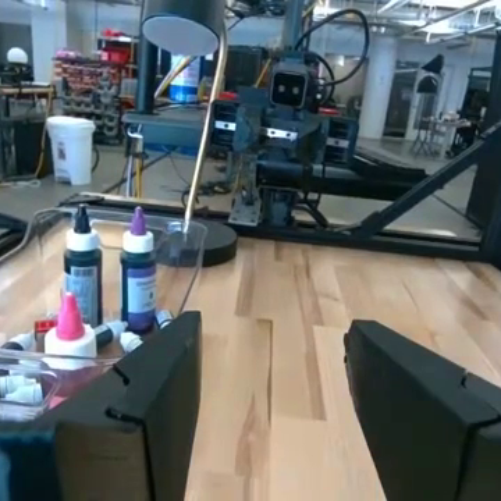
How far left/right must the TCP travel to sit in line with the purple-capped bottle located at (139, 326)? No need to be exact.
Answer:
9 cm left
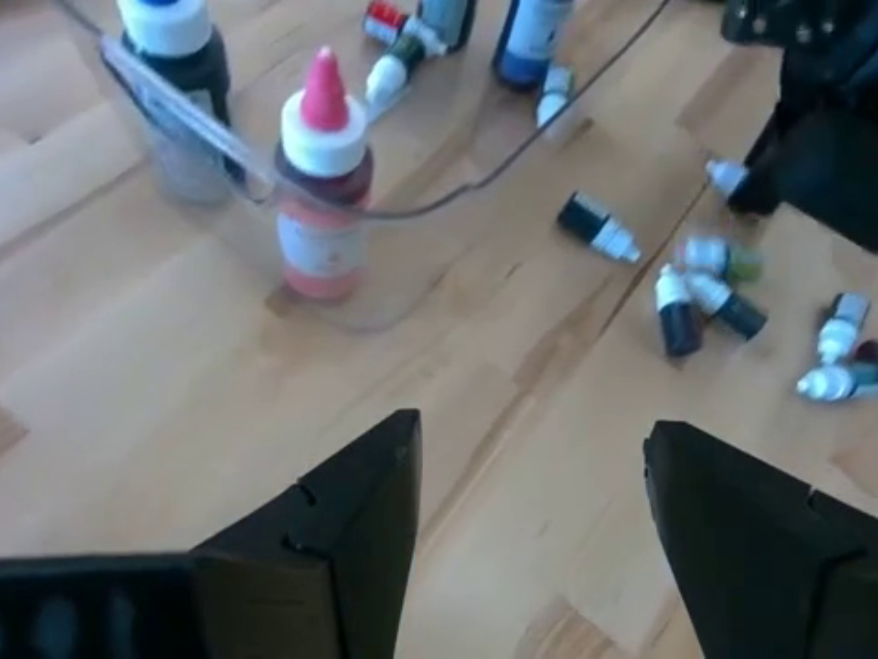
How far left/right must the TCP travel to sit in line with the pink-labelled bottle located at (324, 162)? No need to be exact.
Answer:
6 cm left
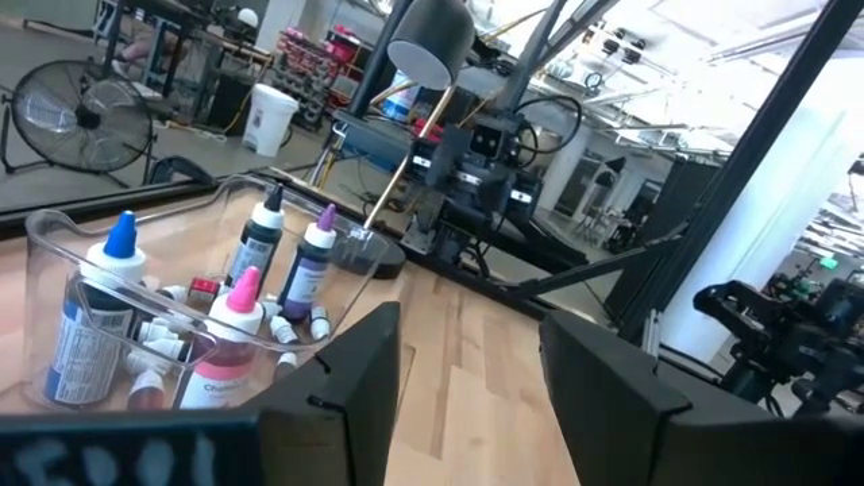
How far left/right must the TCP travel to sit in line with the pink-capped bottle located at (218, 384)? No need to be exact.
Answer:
14 cm left
